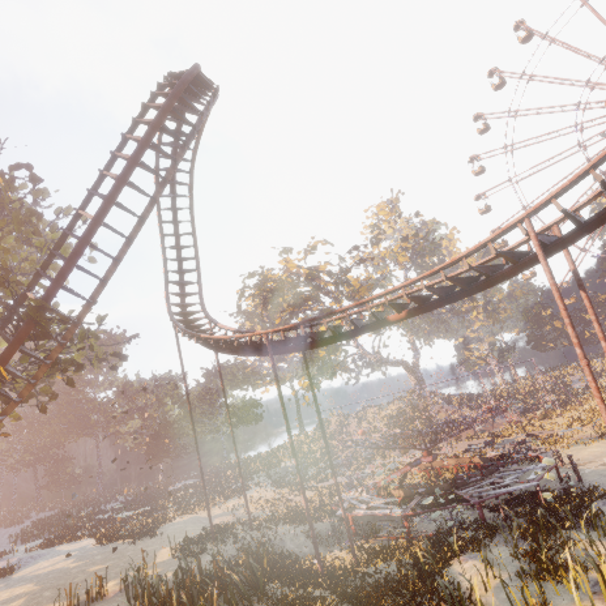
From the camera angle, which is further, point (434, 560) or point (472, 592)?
point (434, 560)

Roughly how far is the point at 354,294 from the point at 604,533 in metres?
42.2

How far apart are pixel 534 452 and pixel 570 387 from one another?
41.2 metres

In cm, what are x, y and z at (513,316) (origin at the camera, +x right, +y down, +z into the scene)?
(3946, 282, 8035)

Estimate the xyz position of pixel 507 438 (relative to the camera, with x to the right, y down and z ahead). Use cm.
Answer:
(1742, 1168, 3612)

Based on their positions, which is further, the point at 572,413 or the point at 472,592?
the point at 572,413

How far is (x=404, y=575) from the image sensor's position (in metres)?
14.0

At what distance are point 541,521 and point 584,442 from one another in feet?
52.2

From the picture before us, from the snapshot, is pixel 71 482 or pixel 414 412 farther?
pixel 71 482

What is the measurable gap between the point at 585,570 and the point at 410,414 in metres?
36.2

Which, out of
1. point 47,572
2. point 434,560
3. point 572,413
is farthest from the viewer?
point 572,413

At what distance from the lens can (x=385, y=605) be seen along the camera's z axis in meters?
12.7

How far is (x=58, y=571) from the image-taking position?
73.6 ft

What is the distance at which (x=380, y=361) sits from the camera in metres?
56.9

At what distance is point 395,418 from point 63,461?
5439 centimetres

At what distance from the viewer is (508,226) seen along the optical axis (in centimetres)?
1172

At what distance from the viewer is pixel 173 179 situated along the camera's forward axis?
2701 cm

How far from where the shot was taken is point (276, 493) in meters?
32.3

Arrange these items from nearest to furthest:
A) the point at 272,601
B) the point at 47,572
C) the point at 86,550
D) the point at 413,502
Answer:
the point at 272,601 < the point at 413,502 < the point at 47,572 < the point at 86,550

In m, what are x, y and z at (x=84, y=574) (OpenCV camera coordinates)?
(-11.42, 14.15, 20.70)

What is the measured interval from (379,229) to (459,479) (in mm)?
58542

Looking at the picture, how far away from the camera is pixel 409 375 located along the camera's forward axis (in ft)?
200

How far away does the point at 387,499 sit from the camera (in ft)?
70.6
